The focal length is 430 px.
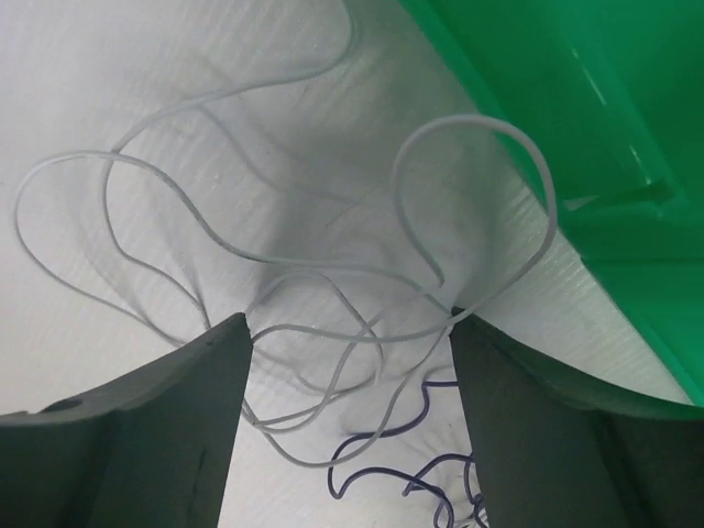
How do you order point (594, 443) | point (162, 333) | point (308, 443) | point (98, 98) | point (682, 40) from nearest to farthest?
point (594, 443), point (682, 40), point (98, 98), point (162, 333), point (308, 443)

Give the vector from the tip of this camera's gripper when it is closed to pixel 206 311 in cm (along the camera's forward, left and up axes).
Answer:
(1.0, 5.4, 0.2)

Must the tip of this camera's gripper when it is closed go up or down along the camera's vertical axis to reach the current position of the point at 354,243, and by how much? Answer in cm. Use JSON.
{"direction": "up", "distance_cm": 2.6}

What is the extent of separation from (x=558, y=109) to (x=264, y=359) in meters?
0.131

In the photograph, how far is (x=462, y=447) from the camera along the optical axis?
0.179 metres

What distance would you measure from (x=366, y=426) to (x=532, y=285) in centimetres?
8.9

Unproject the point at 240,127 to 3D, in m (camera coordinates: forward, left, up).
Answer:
(0.128, 0.034, 0.043)

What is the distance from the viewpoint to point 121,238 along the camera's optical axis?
0.149 m

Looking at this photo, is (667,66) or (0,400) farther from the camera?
(0,400)

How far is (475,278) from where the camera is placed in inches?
5.63

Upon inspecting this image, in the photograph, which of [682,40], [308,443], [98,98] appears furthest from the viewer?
[308,443]

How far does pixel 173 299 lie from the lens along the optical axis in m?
0.159

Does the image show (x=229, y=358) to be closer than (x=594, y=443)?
No

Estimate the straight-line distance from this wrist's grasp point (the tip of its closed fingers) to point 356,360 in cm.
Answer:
2.2

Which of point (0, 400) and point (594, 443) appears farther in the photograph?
point (0, 400)

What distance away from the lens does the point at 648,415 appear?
0.058 meters

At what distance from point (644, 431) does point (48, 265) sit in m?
0.183

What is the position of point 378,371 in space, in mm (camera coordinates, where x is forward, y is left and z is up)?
(165, -10, -39)

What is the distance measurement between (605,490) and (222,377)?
3.62 inches

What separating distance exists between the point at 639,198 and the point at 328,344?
11.0cm

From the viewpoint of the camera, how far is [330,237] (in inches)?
5.56

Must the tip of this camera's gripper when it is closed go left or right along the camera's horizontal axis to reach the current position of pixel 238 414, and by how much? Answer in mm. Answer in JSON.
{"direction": "left", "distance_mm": 35}

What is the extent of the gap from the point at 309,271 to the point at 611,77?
101mm

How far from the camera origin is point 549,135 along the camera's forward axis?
89mm

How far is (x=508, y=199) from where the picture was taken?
0.130m

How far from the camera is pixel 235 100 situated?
125 mm

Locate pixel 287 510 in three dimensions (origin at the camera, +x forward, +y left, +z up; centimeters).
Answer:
(20.9, 3.2, -11.8)
